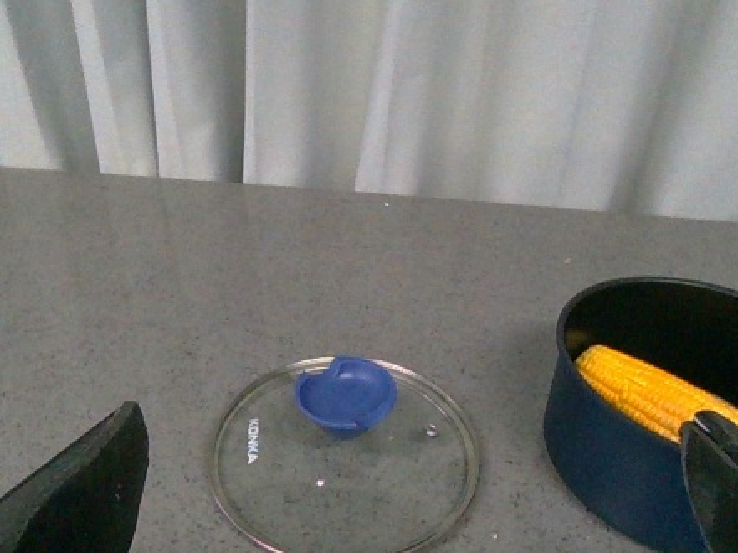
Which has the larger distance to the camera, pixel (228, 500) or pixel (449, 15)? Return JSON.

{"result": "pixel (449, 15)"}

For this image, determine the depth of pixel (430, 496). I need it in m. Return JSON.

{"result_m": 0.392}

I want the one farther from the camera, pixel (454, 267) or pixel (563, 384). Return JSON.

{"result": "pixel (454, 267)"}

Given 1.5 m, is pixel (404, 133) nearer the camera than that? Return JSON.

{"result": true}

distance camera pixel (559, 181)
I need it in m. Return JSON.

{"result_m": 0.727}

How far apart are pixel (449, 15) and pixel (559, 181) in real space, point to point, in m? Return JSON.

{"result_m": 0.209}

